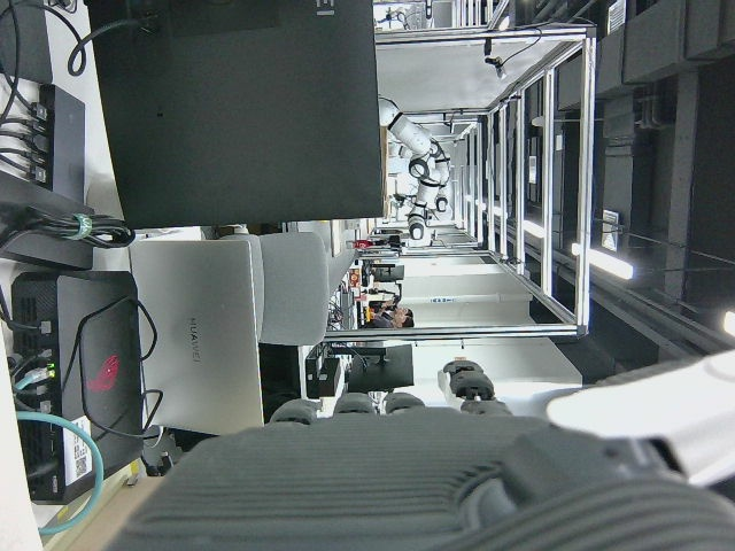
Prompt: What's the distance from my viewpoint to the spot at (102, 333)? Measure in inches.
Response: 26.3in or so.

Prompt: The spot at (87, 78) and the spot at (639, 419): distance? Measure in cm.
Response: 77.2cm or so.

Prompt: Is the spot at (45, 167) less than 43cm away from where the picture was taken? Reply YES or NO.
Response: NO.

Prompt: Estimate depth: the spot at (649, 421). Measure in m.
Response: Around 0.201m.

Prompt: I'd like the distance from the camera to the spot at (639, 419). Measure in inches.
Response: Its depth is about 7.9in.

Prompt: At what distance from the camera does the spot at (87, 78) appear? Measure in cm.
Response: It's about 71.3cm away.

